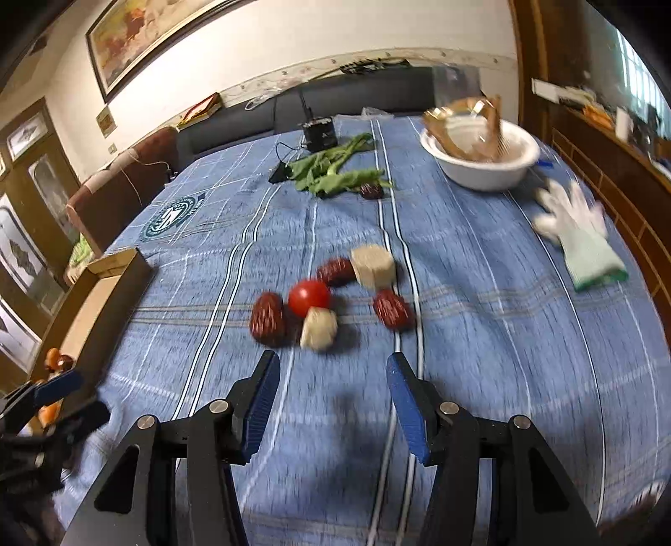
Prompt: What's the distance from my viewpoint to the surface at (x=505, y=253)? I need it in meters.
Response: 0.180 m

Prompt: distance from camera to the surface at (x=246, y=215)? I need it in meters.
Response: 0.309 m

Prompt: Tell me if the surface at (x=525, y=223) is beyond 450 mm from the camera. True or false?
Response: false

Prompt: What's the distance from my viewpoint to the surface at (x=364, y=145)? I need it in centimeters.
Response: 37.4 cm

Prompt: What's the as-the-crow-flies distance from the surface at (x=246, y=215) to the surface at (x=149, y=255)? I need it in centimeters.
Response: 16.3 cm

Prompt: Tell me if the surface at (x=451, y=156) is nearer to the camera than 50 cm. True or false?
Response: true

